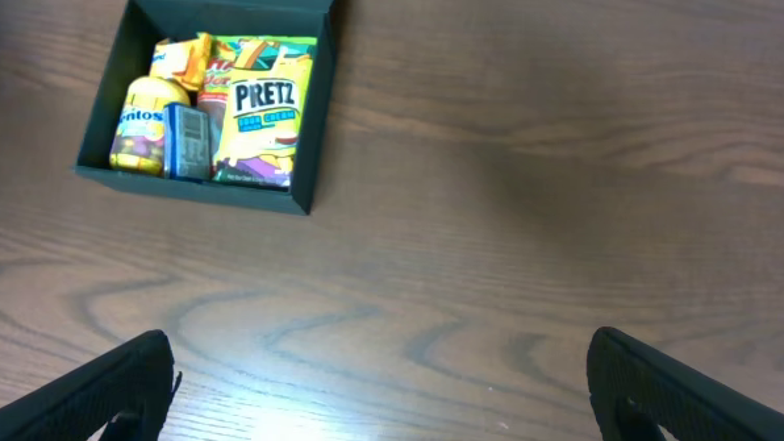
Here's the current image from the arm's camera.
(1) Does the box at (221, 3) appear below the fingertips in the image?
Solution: No.
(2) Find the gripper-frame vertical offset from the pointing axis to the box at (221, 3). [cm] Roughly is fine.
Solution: Move the gripper 8 centimetres up.
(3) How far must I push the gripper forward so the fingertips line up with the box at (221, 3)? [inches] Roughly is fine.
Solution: It's 15 inches.
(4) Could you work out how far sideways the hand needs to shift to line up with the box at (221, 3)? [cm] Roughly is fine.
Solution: 15 centimetres to the left.
